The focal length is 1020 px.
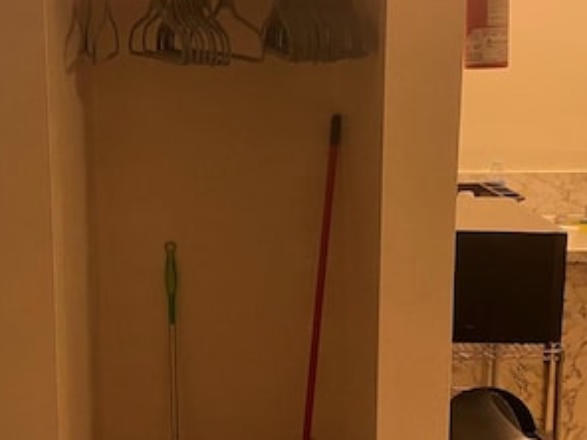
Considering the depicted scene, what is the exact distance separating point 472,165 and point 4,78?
2116 mm

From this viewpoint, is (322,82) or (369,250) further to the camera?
(322,82)

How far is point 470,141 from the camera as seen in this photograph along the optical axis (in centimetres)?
359

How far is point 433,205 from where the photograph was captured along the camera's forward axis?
1.95m

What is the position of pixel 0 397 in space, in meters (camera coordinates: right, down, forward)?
(-0.56, 0.34, 1.94)

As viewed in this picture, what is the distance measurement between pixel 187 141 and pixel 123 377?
2.20ft

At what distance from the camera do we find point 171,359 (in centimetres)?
272

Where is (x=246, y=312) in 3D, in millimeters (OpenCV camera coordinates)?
(-127, 249, 2768)

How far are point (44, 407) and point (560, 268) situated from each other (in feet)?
3.89

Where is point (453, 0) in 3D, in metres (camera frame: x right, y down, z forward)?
(0.29, -0.40, 1.90)

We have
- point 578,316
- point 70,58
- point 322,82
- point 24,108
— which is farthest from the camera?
point 578,316

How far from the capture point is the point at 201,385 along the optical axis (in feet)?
9.18

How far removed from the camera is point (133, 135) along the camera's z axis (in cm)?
264

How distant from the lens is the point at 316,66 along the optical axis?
2.63 m

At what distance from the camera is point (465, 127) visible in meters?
3.59

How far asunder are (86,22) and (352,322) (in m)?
0.98

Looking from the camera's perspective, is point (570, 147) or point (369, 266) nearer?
point (369, 266)

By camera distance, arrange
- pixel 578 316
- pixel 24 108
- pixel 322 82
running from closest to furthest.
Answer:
1. pixel 24 108
2. pixel 322 82
3. pixel 578 316

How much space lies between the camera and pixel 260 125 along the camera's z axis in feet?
8.73

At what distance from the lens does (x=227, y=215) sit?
8.89ft

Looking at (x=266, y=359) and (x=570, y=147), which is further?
(x=570, y=147)

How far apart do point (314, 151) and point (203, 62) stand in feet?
1.72

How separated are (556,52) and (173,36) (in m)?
1.75
